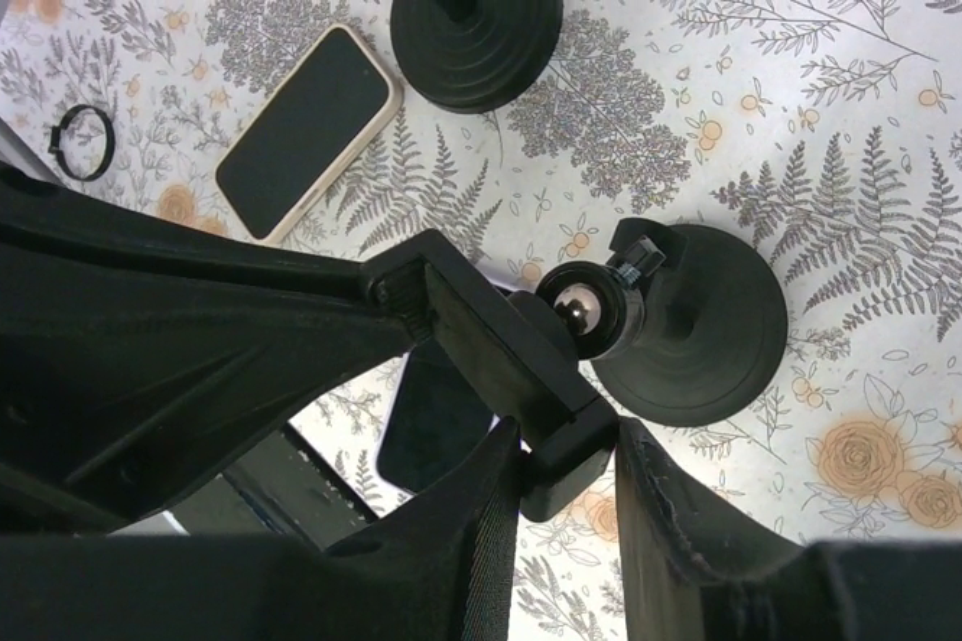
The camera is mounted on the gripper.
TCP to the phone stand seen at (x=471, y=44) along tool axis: 11.8 inches
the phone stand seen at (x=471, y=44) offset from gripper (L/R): 2.4 inches to the left
